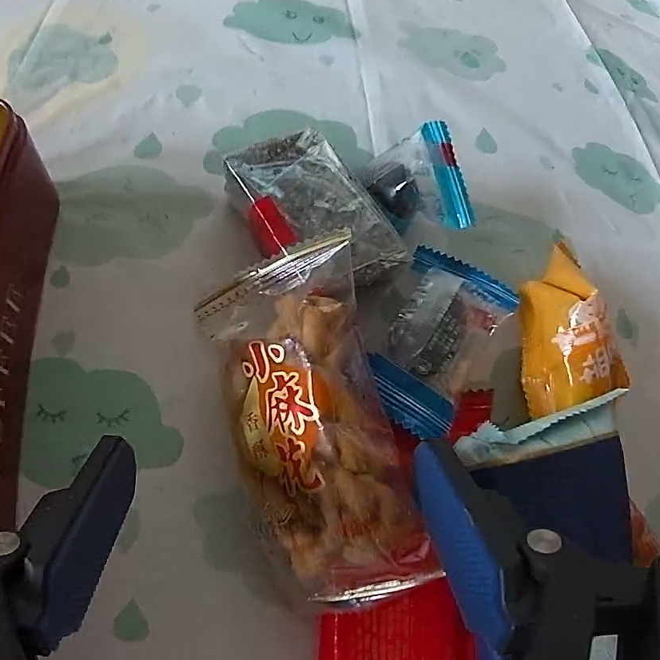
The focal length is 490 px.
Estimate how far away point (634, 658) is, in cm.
5.0
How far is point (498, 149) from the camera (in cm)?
20.4
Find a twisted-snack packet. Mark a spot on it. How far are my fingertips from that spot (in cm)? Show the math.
Where the fingertips would meet: at (275, 444), depth ≈ 13.1 cm
Twisted-snack packet: at (321, 474), depth ≈ 11.4 cm
Ahead = object depth − fingertip depth = 11.4 − 13.1 = -1.7 cm
Right of the fingertips ≈ 1.1 cm
Down from the fingertips ≈ 0.3 cm
Distance = √(ahead² + right² + down²) = √((-1.7)² + 1.1² + 0.3²) = 2.0 cm
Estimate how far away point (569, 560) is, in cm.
6.5
